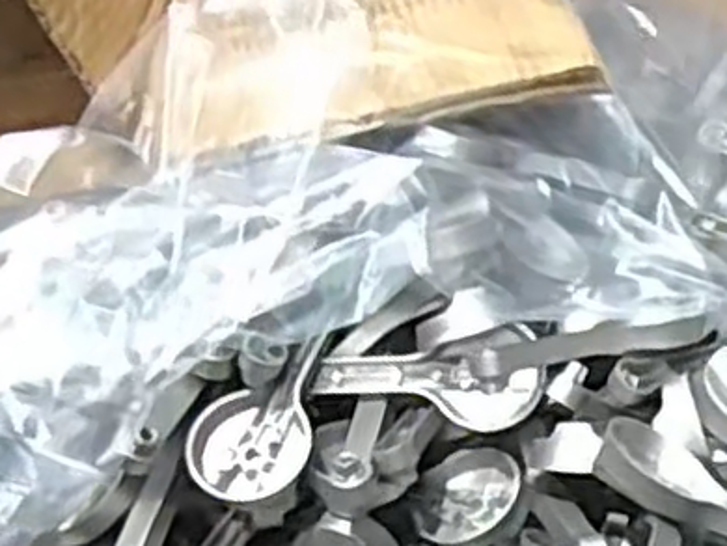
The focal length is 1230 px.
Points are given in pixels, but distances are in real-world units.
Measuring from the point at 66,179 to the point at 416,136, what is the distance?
0.179 meters

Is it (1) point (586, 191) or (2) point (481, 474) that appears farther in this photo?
(1) point (586, 191)

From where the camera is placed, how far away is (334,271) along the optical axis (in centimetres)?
60.3

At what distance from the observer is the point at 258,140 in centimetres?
65.9

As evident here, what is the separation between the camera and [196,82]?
660 millimetres

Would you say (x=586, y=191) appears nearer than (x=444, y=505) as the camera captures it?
No

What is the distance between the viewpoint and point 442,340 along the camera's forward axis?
0.615 m

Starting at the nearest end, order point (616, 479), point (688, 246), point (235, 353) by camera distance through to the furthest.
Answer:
point (616, 479)
point (235, 353)
point (688, 246)

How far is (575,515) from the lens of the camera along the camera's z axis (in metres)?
0.564

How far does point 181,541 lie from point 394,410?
0.131 metres

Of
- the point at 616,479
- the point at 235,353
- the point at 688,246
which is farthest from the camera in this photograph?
the point at 688,246

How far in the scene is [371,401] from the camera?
62.0 centimetres

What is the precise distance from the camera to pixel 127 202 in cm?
63.2

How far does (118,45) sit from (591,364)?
318mm

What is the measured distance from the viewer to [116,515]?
0.594 m

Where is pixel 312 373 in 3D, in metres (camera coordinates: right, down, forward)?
(-0.025, 0.051, 0.621)

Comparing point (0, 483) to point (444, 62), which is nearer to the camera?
point (0, 483)

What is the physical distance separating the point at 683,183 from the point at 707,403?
199mm

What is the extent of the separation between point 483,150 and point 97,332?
0.233 m

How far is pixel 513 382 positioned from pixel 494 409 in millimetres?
17

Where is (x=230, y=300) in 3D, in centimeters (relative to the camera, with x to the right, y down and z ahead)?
(-6.2, 1.4, 58.8)

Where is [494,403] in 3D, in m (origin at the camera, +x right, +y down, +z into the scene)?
(0.066, 0.066, 0.618)

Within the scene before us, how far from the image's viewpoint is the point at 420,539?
2.025 ft
